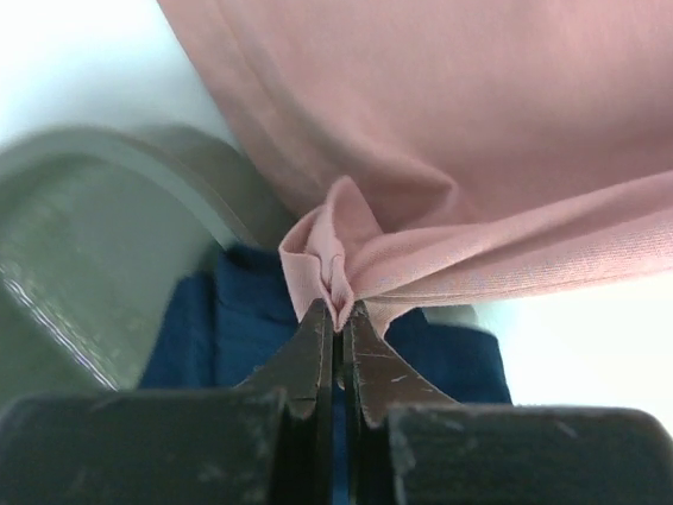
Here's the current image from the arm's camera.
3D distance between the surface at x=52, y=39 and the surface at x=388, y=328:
19.2 cm
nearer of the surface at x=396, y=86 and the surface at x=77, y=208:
the surface at x=396, y=86
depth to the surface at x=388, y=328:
17.3 cm
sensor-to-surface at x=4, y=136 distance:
24.4 cm
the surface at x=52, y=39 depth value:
20.3 cm
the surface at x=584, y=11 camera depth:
14.4 cm
